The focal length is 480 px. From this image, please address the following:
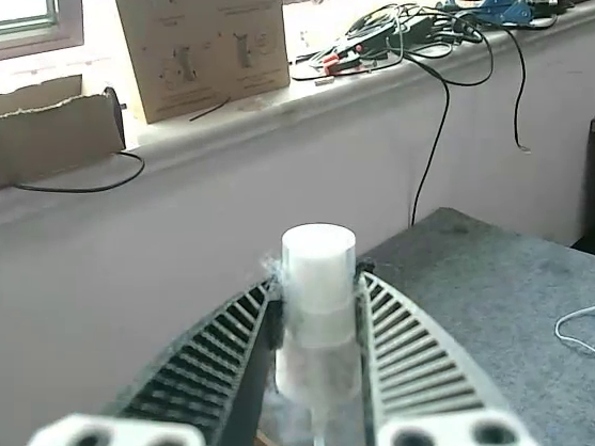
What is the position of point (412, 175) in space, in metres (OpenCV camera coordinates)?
(0.181, -0.074, 0.750)

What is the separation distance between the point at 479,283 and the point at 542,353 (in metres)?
0.137

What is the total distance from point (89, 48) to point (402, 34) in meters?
0.549

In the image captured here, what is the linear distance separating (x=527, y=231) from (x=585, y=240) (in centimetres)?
25.4

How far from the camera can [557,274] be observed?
2.007 ft

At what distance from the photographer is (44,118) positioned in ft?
1.178

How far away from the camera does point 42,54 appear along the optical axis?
81.9 cm

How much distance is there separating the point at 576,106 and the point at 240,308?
1127 millimetres

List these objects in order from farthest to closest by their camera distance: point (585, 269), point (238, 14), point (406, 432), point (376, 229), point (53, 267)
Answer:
point (376, 229) > point (585, 269) > point (238, 14) > point (53, 267) > point (406, 432)

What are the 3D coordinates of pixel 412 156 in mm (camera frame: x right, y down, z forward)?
(178, -103, 737)

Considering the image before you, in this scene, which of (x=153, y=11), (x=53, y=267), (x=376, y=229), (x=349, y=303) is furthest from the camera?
(x=376, y=229)

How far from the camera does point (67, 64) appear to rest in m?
0.845

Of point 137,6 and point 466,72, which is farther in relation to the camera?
point 466,72

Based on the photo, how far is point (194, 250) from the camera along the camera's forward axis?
0.536m

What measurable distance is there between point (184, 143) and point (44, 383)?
26.6cm

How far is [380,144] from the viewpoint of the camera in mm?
682

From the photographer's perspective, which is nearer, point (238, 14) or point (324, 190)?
point (238, 14)

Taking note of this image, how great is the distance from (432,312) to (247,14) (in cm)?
40.9

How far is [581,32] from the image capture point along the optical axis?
0.957 metres

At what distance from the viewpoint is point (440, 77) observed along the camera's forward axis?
0.662 meters

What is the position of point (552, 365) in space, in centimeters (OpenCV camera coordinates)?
(25.6, 14.3, 48.3)

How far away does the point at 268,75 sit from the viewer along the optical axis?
576 millimetres

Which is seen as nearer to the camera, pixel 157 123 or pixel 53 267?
pixel 53 267
